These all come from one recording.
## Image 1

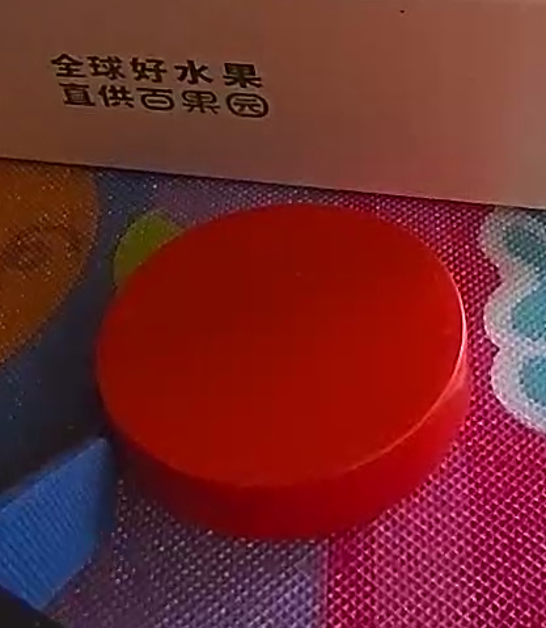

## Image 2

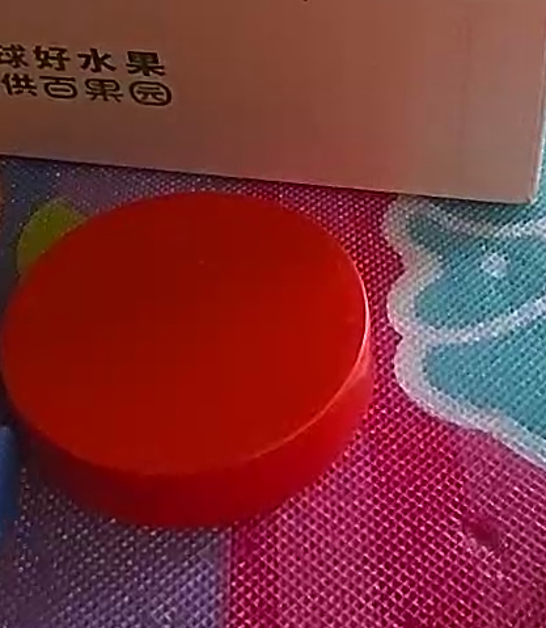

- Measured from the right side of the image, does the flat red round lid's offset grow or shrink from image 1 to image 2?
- grow
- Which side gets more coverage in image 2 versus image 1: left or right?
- right
